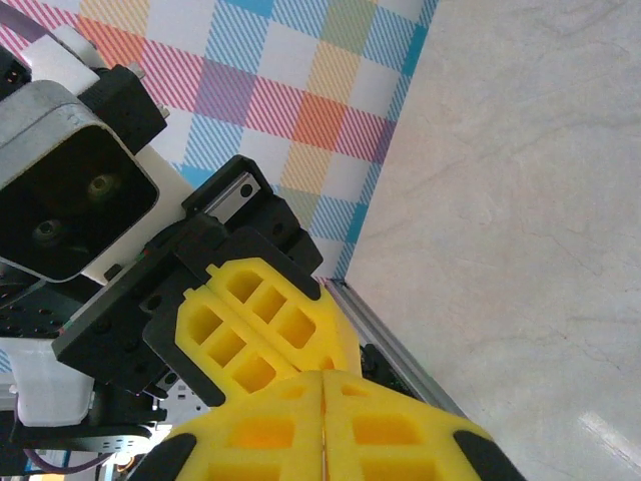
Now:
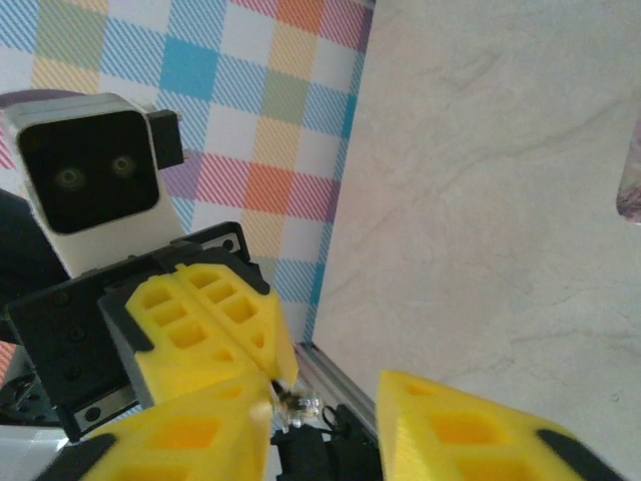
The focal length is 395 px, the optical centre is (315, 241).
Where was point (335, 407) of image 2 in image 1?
[364, 345]
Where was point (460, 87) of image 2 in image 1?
[560, 37]
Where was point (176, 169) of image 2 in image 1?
[228, 92]
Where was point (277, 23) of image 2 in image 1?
out of view
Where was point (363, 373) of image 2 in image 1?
[397, 319]
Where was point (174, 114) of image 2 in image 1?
moved
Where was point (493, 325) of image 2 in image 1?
[550, 299]
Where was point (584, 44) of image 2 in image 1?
out of view
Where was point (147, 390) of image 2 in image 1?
moved
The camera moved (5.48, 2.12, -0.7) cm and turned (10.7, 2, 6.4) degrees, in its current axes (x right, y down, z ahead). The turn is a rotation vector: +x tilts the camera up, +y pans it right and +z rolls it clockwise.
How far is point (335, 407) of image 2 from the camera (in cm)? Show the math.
In image 1: (364, 345)
Lens distortion: small
With the camera's turn undone = (364, 345) rotated by (-10.7, -2, -6.4) degrees = (369, 422)
Shift in x = 369 - 335 = 34 px
Pixels from centre = 369 - 315 = 54 px
Depth = (focal length × move right - pixels from centre × move ahead) / shift = (395 × 5.48 - 54 × (-0.7)) / 34 = (2164.6 - (-37.8)) / 34 = 2202.4 / 34 = 64.8 cm
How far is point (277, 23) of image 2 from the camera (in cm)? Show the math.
In image 1: out of view, so can't triangulate
Depth ≈ 71.7 cm
